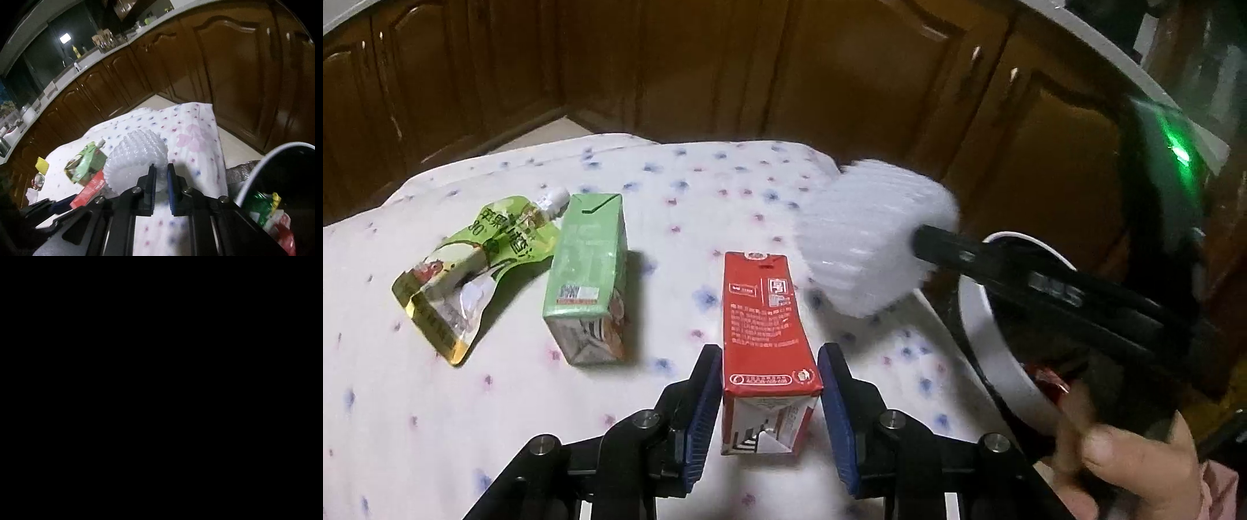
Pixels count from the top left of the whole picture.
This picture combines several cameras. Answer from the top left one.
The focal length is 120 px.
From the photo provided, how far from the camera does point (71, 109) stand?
1092 millimetres

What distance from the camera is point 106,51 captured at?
4.069ft

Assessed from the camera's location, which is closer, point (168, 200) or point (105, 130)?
point (168, 200)

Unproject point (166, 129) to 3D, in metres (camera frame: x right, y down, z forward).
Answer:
(0.012, -0.012, 0.237)

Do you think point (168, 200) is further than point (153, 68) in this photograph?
No

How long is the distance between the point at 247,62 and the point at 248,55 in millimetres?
33

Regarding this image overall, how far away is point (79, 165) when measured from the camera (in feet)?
0.671

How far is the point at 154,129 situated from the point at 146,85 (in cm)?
130.5

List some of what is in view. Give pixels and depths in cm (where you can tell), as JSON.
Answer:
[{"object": "white-rimmed trash bin", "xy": [256, 173], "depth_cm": 9.6}, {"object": "white foam net wrap", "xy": [137, 157]}]

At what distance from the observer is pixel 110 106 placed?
131.3 cm

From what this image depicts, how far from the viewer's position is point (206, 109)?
266 millimetres

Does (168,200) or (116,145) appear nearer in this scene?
(168,200)

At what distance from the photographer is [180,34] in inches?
18.31

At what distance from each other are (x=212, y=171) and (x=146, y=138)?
10.5 centimetres

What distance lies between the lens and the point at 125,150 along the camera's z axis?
0.115m

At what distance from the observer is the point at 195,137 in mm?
200

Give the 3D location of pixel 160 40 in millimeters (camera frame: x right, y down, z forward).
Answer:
(1, -633, 628)

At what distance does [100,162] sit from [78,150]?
0.200 m
